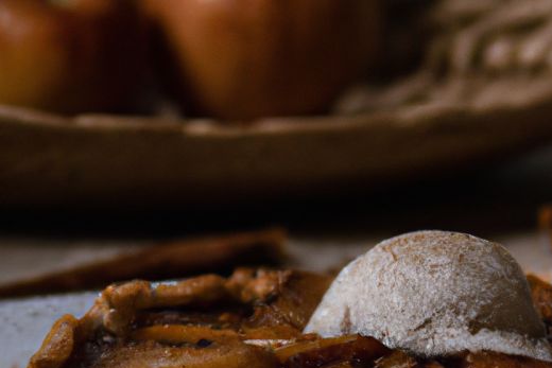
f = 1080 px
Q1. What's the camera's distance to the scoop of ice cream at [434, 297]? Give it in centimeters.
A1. Approximately 23.8 cm.

